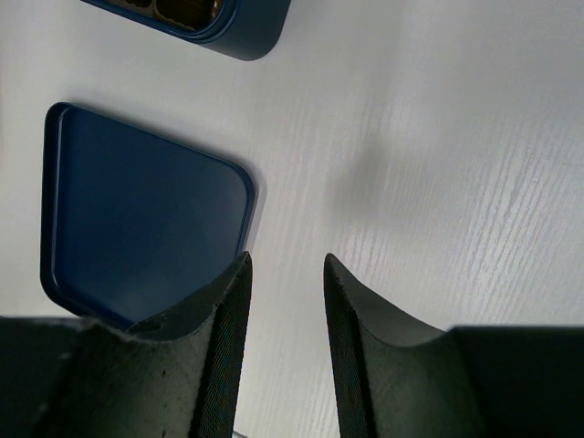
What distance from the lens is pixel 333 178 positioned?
22.1 centimetres

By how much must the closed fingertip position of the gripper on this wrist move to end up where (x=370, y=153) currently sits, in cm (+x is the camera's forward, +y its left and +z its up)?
(6.0, -4.8, 5.6)

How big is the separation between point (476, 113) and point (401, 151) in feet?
0.14

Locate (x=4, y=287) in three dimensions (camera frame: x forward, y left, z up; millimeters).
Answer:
(370, 302, -73)

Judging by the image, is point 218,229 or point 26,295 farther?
point 26,295

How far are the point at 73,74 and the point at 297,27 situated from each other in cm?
18.3

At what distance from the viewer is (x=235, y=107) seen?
9.13 inches

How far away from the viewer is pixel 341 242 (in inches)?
9.03

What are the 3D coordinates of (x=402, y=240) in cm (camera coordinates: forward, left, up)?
(21.6, -6.6, -1.3)

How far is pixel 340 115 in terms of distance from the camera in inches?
8.29

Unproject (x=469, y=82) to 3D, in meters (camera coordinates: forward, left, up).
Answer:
(0.184, -0.092, 0.071)

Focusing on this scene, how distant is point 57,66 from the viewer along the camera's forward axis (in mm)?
274

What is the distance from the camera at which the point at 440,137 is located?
19.5 cm

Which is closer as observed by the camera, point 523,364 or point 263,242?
point 523,364

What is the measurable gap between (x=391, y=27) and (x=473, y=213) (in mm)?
111

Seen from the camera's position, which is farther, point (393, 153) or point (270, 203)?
point (270, 203)

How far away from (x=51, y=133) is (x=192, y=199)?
0.441 ft

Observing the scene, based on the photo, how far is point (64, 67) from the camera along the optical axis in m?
0.27

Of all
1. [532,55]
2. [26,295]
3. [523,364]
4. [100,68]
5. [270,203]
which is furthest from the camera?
[26,295]

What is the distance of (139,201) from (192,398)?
9.54 inches

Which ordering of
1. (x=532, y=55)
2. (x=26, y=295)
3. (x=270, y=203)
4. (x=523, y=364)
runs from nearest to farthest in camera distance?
(x=523, y=364) → (x=532, y=55) → (x=270, y=203) → (x=26, y=295)

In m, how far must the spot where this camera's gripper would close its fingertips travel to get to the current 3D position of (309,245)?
0.09

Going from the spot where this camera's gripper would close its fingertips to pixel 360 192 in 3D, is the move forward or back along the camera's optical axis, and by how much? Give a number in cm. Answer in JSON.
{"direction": "forward", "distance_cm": 6.8}

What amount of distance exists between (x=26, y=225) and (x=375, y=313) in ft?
1.20

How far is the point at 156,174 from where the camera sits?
0.27 m

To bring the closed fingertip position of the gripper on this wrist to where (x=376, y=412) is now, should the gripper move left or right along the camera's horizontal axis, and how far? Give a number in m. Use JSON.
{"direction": "right", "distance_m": 0.018}

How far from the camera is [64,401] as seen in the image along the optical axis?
3.1cm
